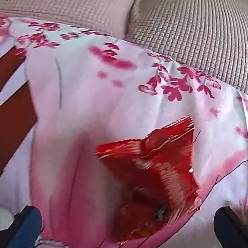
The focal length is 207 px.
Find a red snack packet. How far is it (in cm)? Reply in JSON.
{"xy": [154, 177], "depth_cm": 11.0}
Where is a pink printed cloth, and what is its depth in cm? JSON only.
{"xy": [67, 106], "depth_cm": 16.0}
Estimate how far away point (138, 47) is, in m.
0.219
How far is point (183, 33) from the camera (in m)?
0.259
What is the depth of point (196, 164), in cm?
17.4
